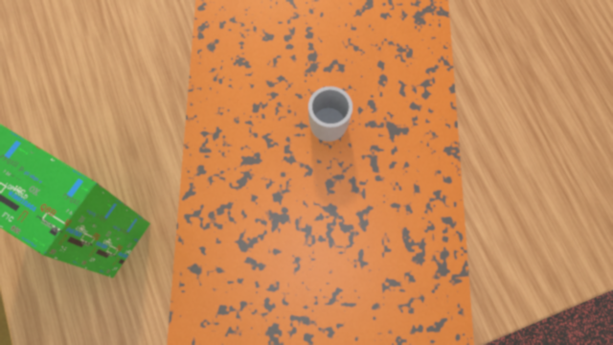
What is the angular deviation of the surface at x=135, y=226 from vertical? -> ~0 degrees.
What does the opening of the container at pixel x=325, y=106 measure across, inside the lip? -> ~3 cm.
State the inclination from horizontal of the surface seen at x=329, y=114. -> ~0 degrees.
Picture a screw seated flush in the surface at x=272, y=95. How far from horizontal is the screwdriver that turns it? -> ~90 degrees.
